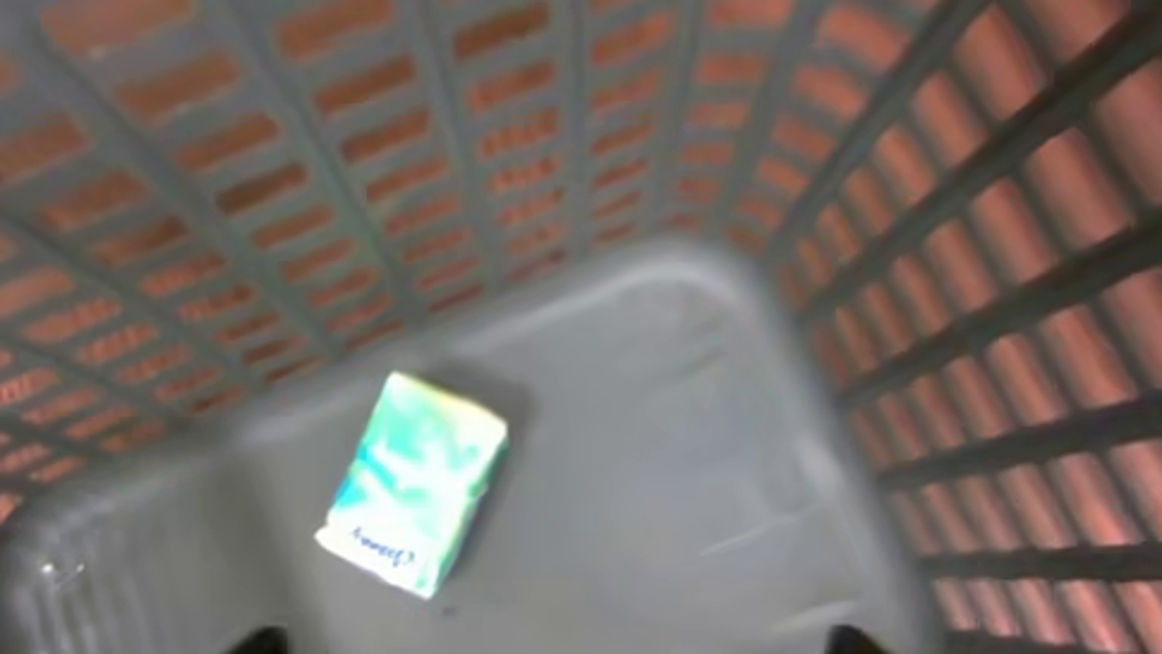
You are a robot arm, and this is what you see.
For this image, determine the depth of the teal packet at (413, 482). A rough figure will do. Tell me briefly. Depth: 31 centimeters.
distance camera the basket at (902, 255)
A rough figure will do. Tell me briefly. Depth: 24 centimeters.
How wide is the teal packet at (413, 482), for grasping purposes? A rough figure will do. Tell me briefly. Just about 5 centimeters.
The length of the teal packet at (413, 482) is what? A rough figure will do. Tell me briefly. Somewhere around 8 centimeters.
